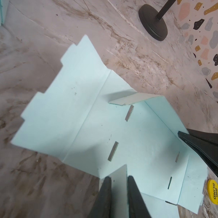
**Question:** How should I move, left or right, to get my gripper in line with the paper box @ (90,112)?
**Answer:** left

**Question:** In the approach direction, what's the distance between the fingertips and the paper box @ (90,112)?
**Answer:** 57 millimeters

